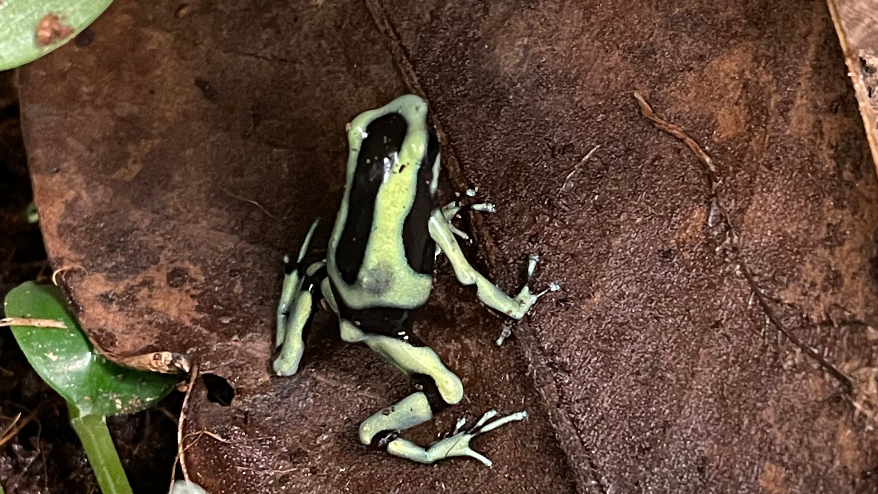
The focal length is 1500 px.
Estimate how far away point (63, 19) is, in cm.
13.7
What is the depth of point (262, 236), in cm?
17.0
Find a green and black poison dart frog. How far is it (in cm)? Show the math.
Location: (393, 276)
Edges: (376, 110), (414, 461)
Apparent span = √((414 − 376)² + (461 − 110)²) = 353 px
Physical span ≈ 3.9 cm
Distance from the camera = focal length × physical span ÷ apparent span = 1500 × 3.9 ÷ 353 = 16.6 cm
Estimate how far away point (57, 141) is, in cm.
16.3
